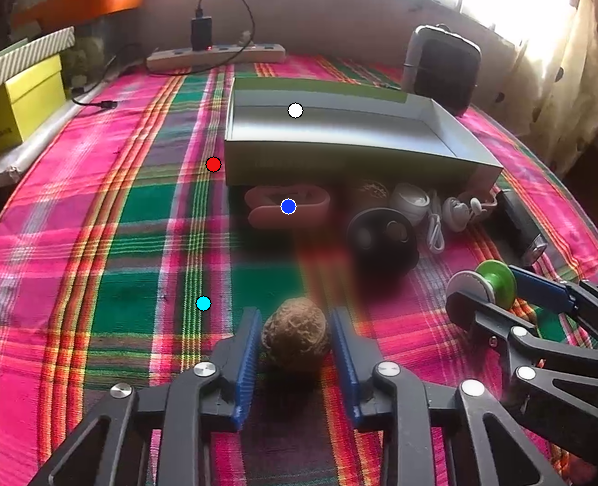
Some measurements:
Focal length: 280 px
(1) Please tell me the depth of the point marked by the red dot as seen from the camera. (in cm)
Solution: approx. 20 cm
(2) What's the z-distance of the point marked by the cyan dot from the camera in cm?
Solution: approx. 13 cm
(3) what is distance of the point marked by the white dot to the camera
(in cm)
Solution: approx. 28 cm
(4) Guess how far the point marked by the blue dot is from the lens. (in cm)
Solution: approx. 16 cm
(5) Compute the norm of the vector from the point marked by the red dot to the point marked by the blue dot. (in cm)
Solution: approx. 9 cm
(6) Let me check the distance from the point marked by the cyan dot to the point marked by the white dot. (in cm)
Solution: approx. 23 cm
